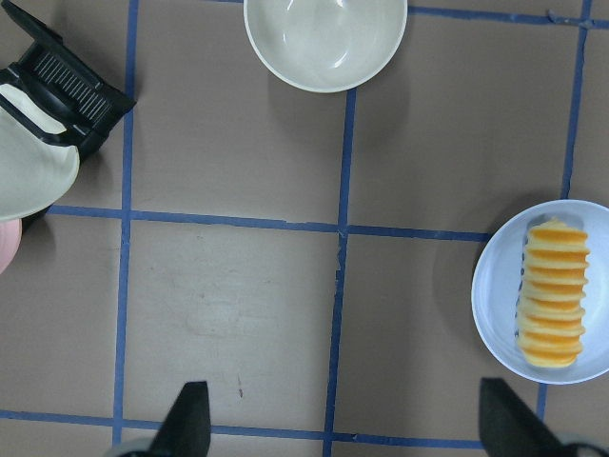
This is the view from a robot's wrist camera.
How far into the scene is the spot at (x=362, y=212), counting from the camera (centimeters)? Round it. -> About 49 cm
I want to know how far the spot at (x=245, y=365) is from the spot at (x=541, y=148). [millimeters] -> About 410 mm
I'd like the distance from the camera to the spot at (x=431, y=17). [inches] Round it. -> About 19 in
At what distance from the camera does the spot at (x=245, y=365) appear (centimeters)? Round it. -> About 50 cm
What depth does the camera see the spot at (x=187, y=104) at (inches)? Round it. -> About 19 in
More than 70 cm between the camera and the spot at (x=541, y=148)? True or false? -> False
